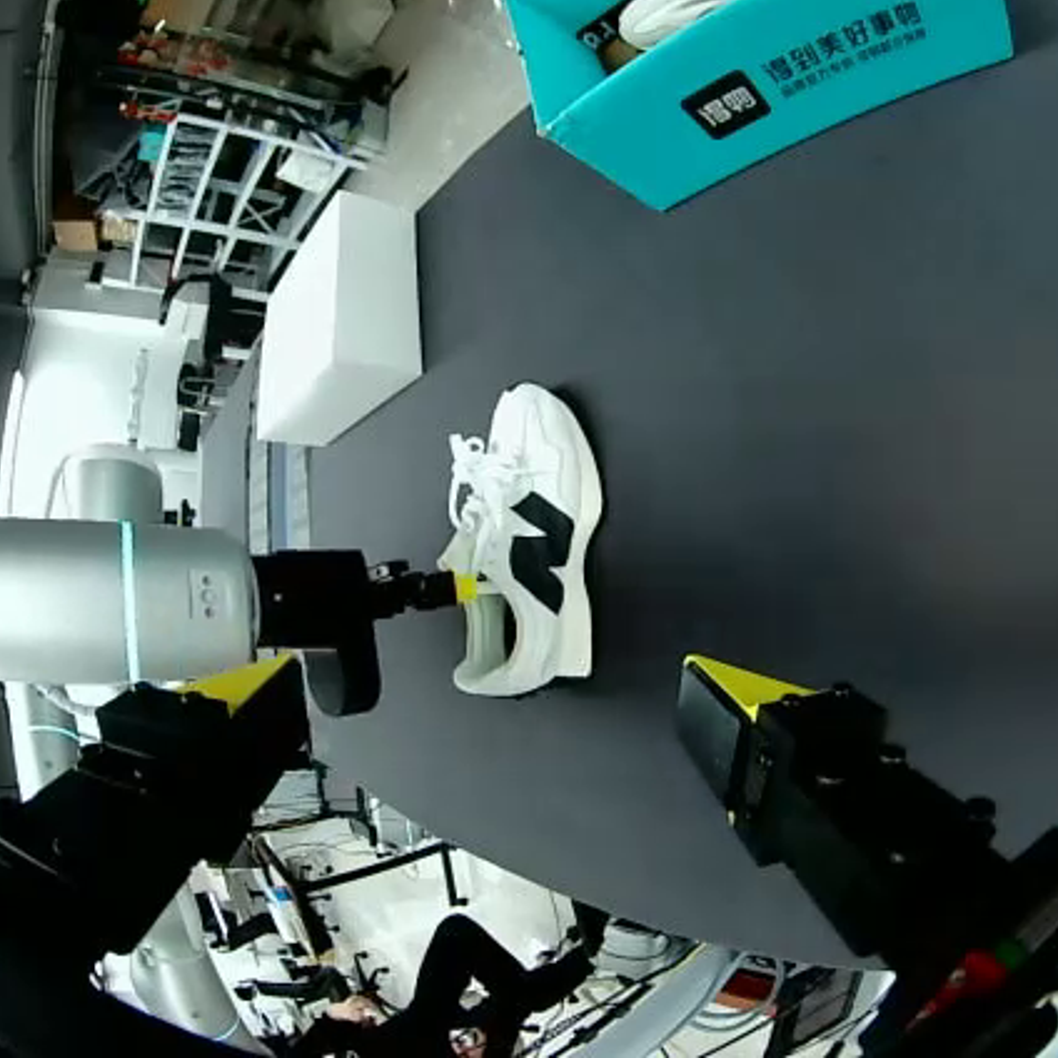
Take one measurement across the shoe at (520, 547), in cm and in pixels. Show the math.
Actual size ≈ 28.1 cm
Endpoints: (510, 694), (533, 385)
Size in pixels = sqrt((533 - 510)^2 + (694 - 385)^2) = 310 px
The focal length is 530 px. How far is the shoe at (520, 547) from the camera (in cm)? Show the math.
Depth = focal length * actual size / size in pixels = 530 * 28.1 / 310 = 48.0 cm
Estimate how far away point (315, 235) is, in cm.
76.5
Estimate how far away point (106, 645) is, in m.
0.21
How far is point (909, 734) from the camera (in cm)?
23.8
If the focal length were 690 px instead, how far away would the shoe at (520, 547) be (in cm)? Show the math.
Depth = focal length * actual size / size in pixels = 690 * 28.1 / 310 = 62.5 cm
